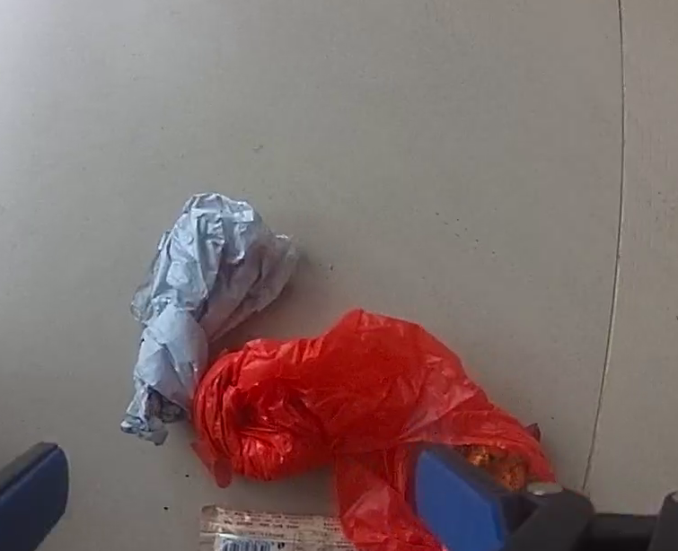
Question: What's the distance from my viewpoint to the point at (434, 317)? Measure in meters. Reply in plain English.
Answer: Looking through the camera, the point at (434, 317) is about 0.383m away.

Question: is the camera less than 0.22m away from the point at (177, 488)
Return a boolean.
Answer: False

